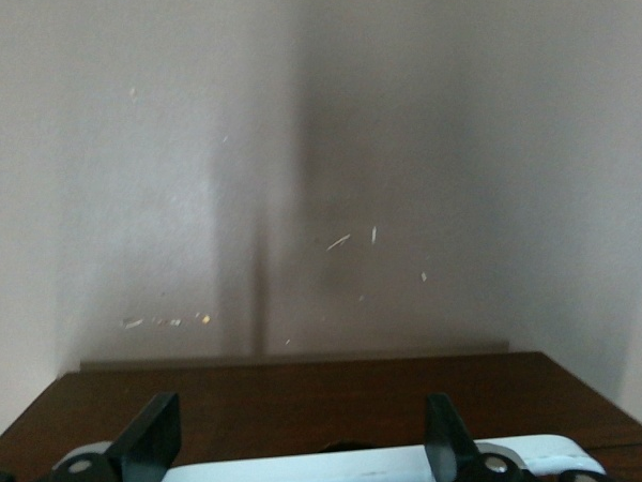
I need the actual distance from the point at x=27, y=89 to the white bar handle @ x=335, y=473, not the on-screen one. I need it in meters. Roughly is fine.
Answer:
0.25 metres
I need the actual distance from the point at x=631, y=35 to the point at x=192, y=140, not the on-screen one. I need it in meters. Roughly is fine.
Answer:
0.29 metres
I need the actual distance from the point at x=572, y=449 to the point at x=241, y=3, not the on-screen one. I need it in meters. Roughly is fine.
Answer:
0.27 metres
I need the actual distance from the point at x=297, y=242 to the point at x=109, y=415, not the on-screen one. I need it in meters. Roughly is fine.
Answer:
0.14 metres
